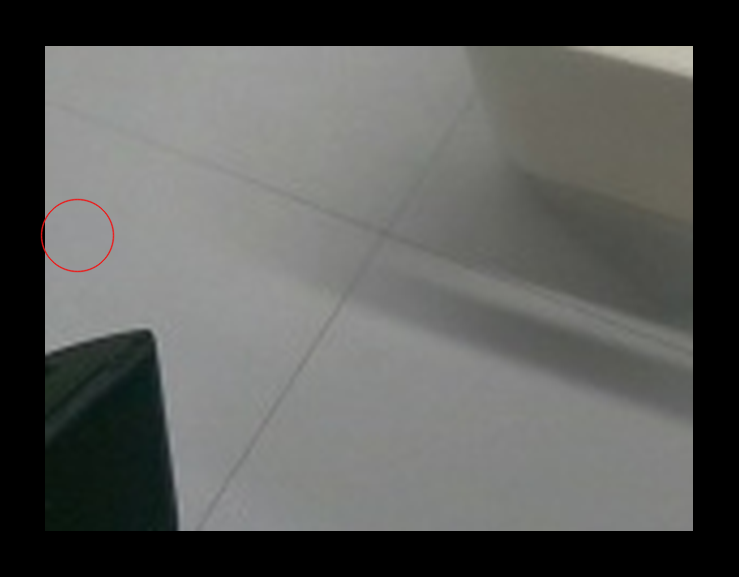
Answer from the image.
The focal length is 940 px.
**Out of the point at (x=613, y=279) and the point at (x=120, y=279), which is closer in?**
the point at (x=613, y=279)

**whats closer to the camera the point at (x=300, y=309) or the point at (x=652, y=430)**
the point at (x=652, y=430)

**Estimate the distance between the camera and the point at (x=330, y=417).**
around 190 mm

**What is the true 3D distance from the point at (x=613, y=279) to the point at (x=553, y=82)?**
around 47 mm

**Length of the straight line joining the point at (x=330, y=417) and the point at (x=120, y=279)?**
around 61 mm

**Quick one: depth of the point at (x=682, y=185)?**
around 171 mm

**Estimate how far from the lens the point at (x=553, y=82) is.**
around 161 mm

